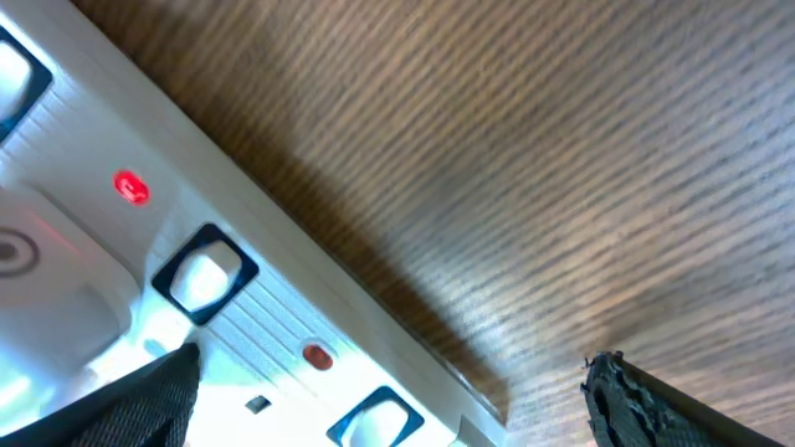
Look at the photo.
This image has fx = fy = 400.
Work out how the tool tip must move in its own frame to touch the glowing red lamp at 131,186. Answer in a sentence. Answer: Using the gripper's own axes, the move from the fingertips to the glowing red lamp at 131,186 is 0.054m left, 0.044m up and 0.006m forward.
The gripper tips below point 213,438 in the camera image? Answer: No.
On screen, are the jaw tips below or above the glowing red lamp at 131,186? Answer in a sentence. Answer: The jaw tips appear below the glowing red lamp at 131,186 in the picture.
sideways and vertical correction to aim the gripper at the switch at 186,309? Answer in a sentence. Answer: The in-plane displacement between the gripper axis and the switch at 186,309 amounts to 0.046m left and 0.016m up.
